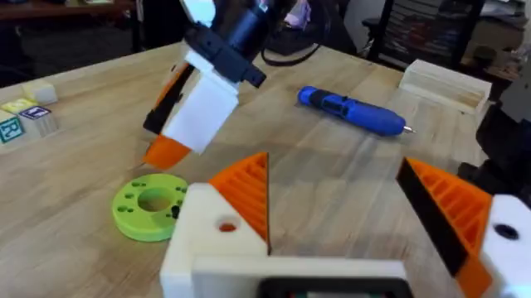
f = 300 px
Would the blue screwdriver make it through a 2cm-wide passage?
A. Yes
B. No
B.
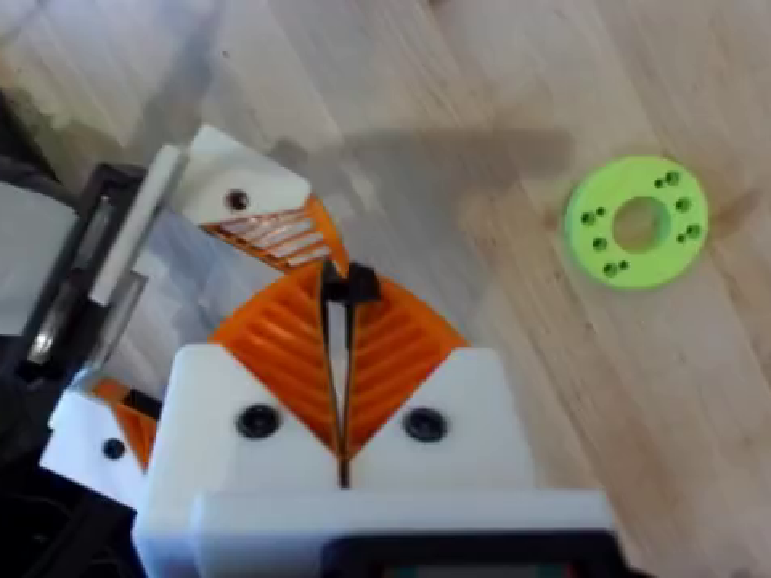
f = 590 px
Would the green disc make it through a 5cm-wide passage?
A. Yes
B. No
B.
